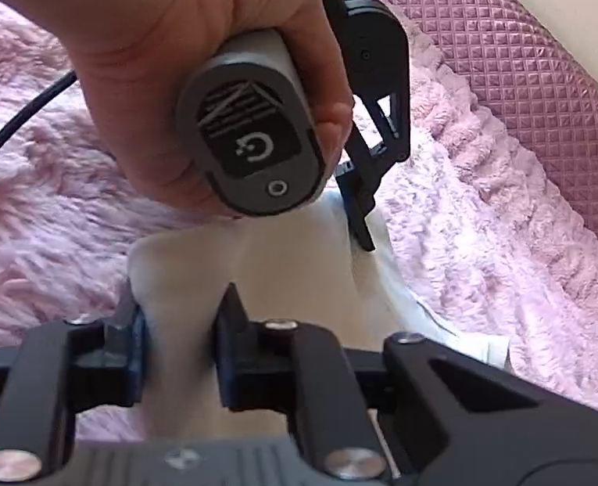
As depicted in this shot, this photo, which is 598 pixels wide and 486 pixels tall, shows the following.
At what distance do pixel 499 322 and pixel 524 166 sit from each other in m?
1.25

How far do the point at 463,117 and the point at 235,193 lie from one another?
1.46 m

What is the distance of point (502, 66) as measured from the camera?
1.84 metres

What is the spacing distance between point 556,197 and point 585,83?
438 mm

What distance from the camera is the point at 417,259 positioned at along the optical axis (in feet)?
1.63

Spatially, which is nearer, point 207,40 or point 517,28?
point 207,40

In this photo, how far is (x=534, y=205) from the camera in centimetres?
149.7

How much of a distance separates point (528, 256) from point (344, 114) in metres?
1.22

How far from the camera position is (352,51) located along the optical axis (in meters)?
0.23

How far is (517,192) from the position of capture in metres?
1.50

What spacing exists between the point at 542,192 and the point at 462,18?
2.148ft

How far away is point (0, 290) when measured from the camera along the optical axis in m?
0.15

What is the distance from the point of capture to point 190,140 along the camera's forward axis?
5.99 inches

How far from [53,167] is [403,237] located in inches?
14.39

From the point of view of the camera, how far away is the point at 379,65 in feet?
0.77

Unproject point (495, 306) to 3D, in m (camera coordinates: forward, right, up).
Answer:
(0.622, 0.219, -0.074)

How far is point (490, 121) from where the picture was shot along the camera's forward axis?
68.08 inches

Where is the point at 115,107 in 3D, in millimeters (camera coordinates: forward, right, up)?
(155, -51, 38)

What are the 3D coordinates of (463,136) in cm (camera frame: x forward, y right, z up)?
(145.6, 42.9, 25.9)
